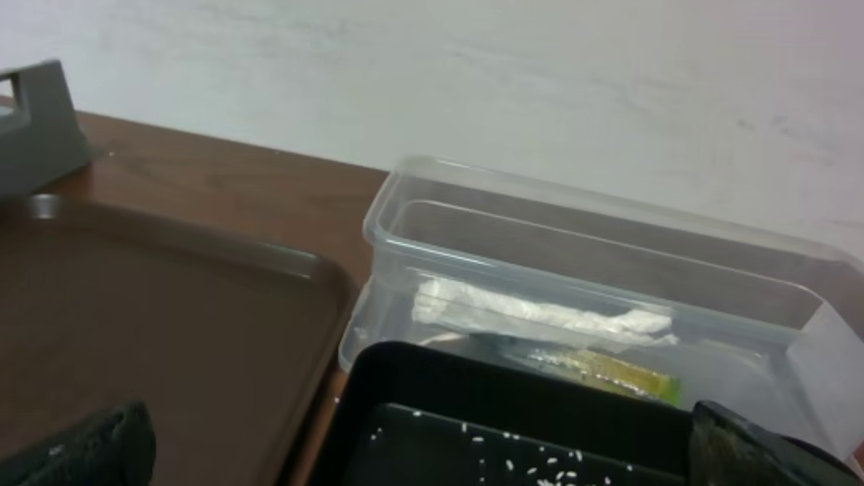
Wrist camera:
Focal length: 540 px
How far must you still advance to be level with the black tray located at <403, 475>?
approx. 13.7cm
